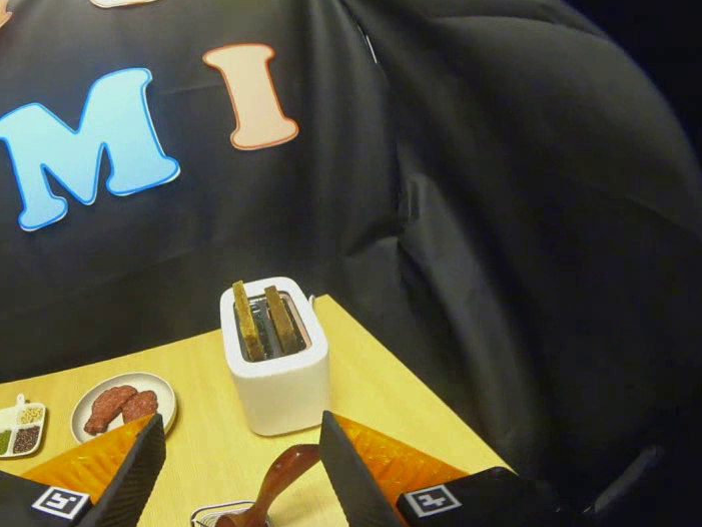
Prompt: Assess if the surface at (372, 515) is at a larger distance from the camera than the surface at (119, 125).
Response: No

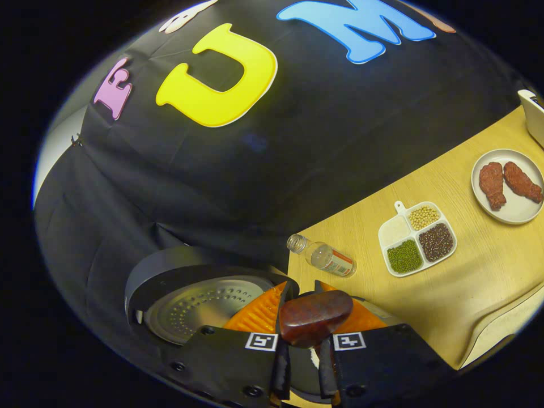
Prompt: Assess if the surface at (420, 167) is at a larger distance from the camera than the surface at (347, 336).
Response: Yes

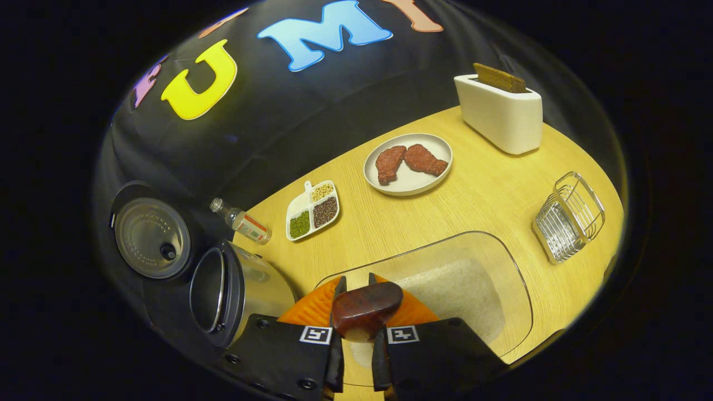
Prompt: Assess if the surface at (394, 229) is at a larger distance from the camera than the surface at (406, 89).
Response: No

